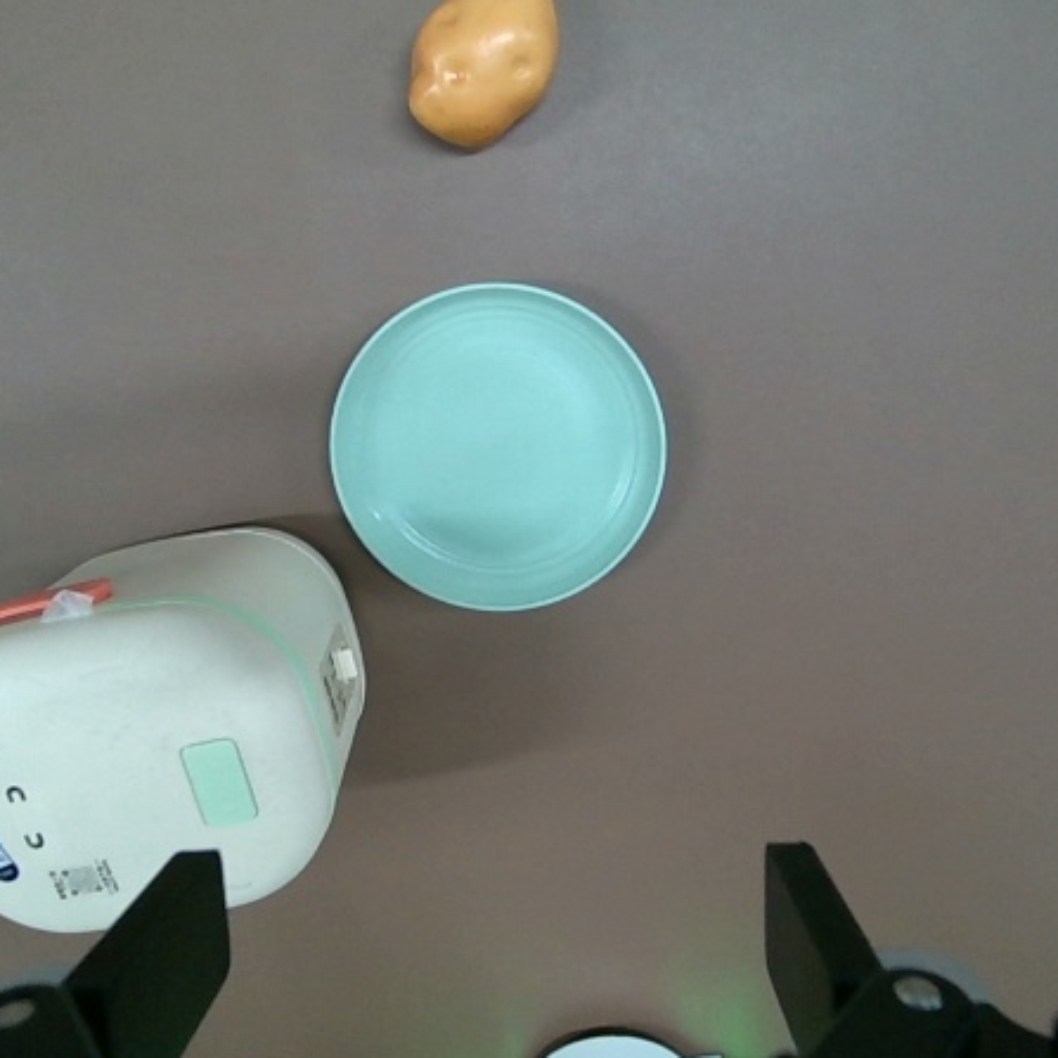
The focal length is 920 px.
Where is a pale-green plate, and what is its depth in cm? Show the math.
Position in the image: (495, 446)
Opposite edges: (330, 448), (666, 448)
Size in the image = 666 − 330 = 336 px
Actual size ≈ 20.1 cm
Distance from the camera = focal length × actual size ÷ size in the image = 920 × 20.1 ÷ 336 = 55.0 cm
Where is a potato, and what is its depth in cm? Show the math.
Position in the image: (486, 50)
Opposite edges: (437, 7), (536, 106)
Size in the image = √((536 − 437)² + (106 − 7)²) = 140 px
Actual size ≈ 6.8 cm
Distance from the camera = focal length × actual size ÷ size in the image = 920 × 6.8 ÷ 140 = 44.7 cm
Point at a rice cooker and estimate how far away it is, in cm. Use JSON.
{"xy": [126, 737], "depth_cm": 41.4}
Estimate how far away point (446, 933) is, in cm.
67.4
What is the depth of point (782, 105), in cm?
51.6
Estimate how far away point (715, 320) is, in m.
0.550
